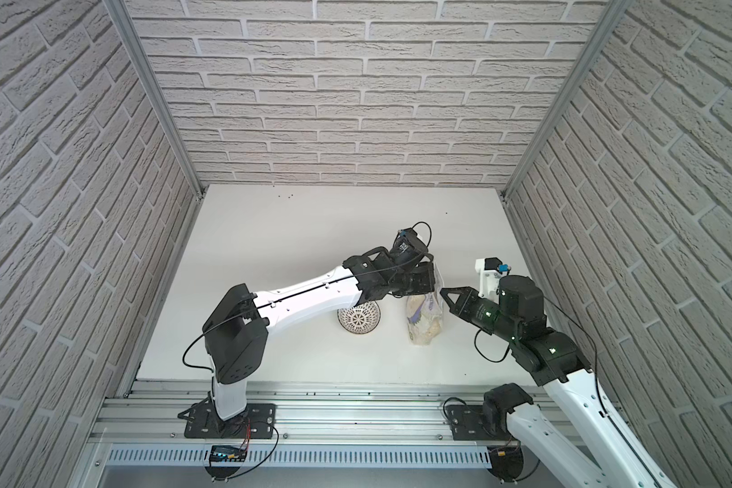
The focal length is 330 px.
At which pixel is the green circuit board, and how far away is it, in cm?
(217, 453), 73.2 cm
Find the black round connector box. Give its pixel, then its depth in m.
(505, 460), 0.709 m
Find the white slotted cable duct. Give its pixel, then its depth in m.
(184, 456), 0.710 m
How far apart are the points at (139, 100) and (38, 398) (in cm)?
73.3
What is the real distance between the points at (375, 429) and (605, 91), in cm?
100.4
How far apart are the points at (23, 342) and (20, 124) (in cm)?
37.6
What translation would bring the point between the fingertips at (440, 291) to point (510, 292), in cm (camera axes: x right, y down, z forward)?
5.8, -4.0, -19.8
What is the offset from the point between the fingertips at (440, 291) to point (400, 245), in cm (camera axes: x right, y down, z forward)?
-12.6, -11.9, -16.1
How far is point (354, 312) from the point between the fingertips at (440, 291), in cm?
26.0
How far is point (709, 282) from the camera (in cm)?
58.4
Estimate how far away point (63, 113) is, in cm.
64.0
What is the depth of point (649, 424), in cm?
70.3
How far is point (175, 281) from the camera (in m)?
0.99
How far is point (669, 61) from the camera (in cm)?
65.8
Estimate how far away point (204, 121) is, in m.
1.04
